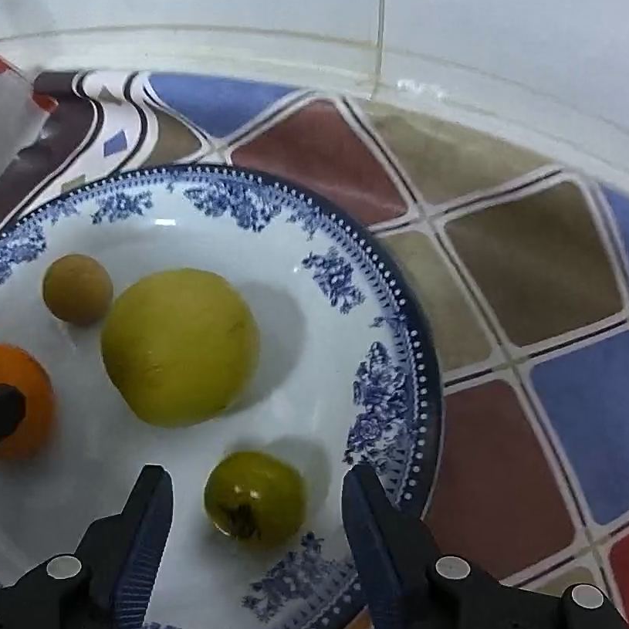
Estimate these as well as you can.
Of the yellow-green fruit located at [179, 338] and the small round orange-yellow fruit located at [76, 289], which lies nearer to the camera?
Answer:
The yellow-green fruit.
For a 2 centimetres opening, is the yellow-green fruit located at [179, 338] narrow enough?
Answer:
No.
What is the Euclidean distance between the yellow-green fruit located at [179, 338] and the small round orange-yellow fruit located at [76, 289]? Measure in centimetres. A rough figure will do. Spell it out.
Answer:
Seven centimetres.
